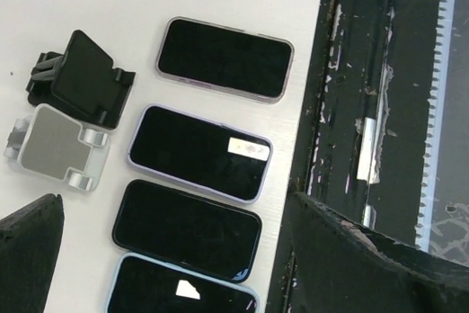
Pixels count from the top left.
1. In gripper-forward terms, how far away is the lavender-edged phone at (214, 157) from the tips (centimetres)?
18.4 centimetres
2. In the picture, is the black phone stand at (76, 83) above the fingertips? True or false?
true
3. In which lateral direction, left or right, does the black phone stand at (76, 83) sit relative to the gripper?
left
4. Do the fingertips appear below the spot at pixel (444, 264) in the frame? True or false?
false
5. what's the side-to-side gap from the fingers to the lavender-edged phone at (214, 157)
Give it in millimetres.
right: 41 millimetres
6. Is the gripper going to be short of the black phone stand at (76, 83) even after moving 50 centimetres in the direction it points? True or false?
false
